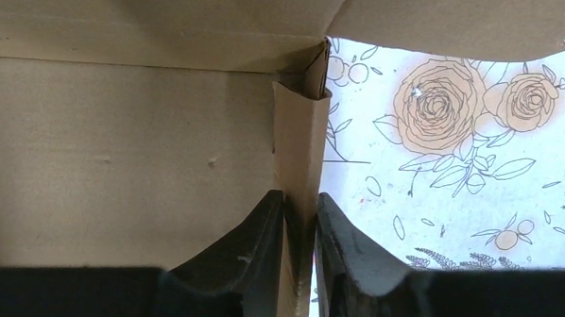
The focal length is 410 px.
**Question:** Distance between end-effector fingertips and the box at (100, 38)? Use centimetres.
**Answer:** 8.9 centimetres

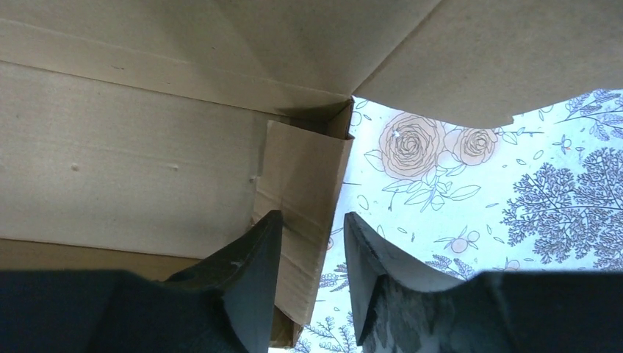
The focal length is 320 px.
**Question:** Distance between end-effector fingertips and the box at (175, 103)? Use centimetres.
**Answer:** 9.2 centimetres

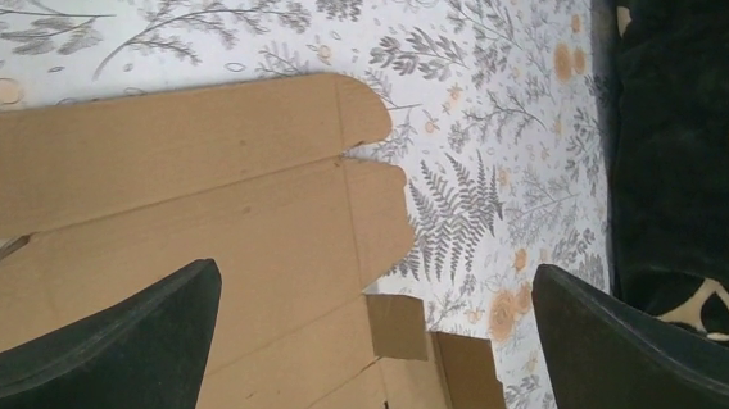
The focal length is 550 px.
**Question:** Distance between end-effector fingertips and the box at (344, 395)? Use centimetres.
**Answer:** 22.8 centimetres

